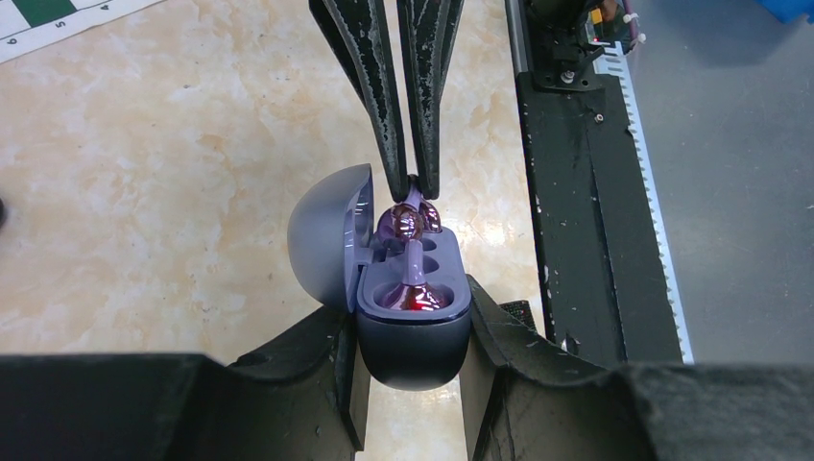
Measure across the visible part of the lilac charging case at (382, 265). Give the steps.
Real size ~ 5.8 cm
Edges: (317, 183), (461, 364)
Apparent size = sqrt((461 - 317)**2 + (364 - 183)**2) = 231 px
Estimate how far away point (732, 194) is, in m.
0.420
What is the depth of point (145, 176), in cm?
32.2
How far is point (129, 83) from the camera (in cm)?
34.3
